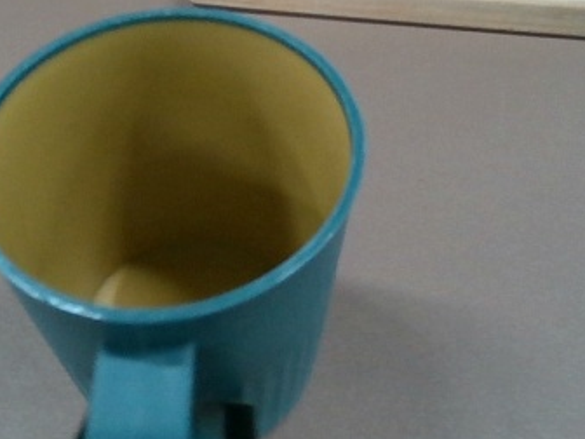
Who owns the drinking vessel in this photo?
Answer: The photo does not show who owns it.
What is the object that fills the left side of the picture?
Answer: A blue mug
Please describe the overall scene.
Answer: A blue mug with a yellow interior stands on a plain greyish surface, with its handle pointing towards the bottom of the picture. A strip of light, wood-coloured material runs along the top edge at the right, and a soft shadow falls on the surface beside the mug.
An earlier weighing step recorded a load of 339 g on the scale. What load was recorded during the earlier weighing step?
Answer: 339 g
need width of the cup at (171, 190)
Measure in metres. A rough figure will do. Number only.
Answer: 0.07
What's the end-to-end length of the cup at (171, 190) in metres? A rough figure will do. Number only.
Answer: 0.11
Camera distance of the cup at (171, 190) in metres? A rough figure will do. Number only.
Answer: 0.20
